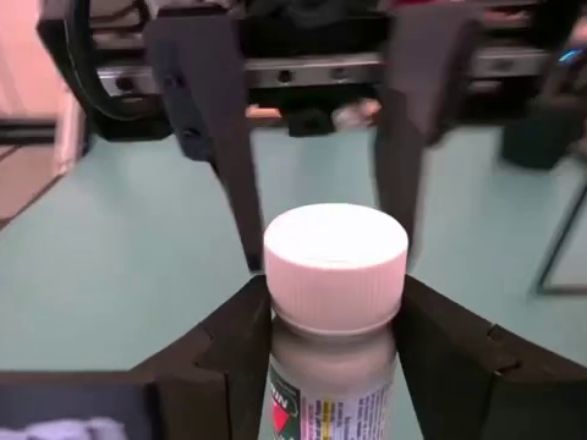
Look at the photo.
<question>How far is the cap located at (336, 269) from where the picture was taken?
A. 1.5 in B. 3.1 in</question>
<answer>B.</answer>
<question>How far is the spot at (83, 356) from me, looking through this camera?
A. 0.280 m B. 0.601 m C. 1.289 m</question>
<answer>A.</answer>
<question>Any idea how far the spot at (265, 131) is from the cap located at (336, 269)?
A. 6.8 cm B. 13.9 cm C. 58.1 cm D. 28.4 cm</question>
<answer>C.</answer>
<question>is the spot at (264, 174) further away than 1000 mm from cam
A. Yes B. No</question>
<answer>B.</answer>
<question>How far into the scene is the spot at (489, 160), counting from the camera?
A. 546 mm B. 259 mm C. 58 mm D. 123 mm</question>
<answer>A.</answer>
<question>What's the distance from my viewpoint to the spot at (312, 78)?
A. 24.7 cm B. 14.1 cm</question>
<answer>B.</answer>
